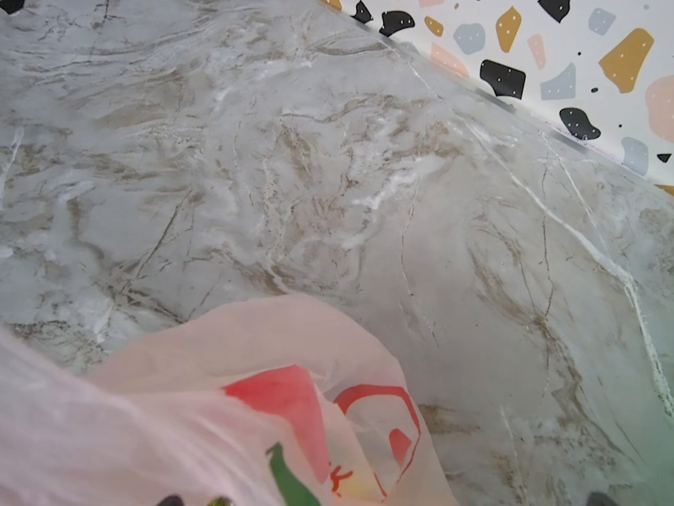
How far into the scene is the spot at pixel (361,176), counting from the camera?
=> 15.5in
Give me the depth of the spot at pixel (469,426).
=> 10.8in
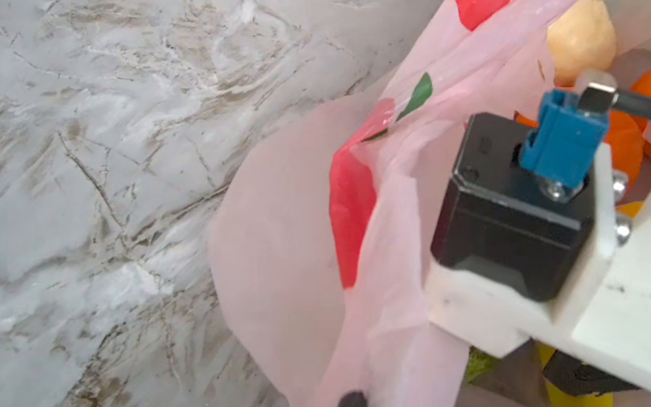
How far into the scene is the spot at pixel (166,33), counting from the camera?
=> 15.1in
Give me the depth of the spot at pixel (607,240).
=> 3.8in
